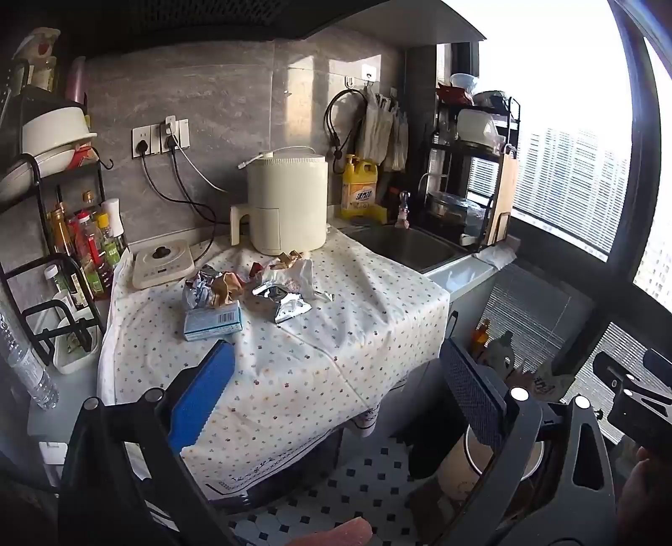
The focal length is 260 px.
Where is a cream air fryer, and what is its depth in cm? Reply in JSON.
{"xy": [285, 207], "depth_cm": 60.4}
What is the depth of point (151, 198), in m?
0.60
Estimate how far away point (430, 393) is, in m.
0.95
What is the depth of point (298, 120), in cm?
75.4
